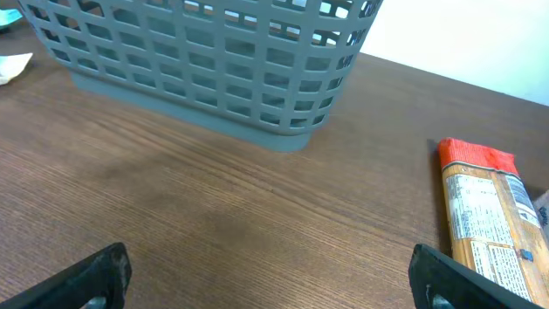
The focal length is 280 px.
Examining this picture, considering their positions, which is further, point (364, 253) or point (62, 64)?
point (62, 64)

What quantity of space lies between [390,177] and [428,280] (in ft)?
0.866

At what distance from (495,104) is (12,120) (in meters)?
0.712

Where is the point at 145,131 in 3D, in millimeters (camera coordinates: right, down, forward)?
(-151, -27, 328)

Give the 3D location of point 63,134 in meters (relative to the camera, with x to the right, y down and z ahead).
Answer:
(-0.233, -0.022, 0.307)

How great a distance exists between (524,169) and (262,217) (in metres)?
0.364

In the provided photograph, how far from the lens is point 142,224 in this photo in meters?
0.247

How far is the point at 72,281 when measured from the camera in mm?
68

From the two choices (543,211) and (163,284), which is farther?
(543,211)

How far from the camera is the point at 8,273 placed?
204 mm

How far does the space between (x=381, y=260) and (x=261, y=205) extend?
0.121m

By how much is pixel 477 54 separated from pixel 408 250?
1.444 ft

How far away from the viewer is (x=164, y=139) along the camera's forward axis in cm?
32.5

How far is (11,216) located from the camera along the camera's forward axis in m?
0.235

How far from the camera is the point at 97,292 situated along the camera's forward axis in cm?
7.8

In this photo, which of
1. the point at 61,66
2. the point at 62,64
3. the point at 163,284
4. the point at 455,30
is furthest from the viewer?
the point at 455,30

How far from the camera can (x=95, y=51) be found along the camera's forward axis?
0.999 feet

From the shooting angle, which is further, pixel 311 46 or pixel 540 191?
pixel 540 191

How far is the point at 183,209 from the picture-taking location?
26.3cm

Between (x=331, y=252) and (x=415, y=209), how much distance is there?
114mm

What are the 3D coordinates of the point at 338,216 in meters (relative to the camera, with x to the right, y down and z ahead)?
(0.063, 0.062, 0.283)

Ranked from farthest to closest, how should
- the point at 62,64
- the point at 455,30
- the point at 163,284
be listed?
the point at 455,30, the point at 62,64, the point at 163,284

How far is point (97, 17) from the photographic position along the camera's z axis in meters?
0.267
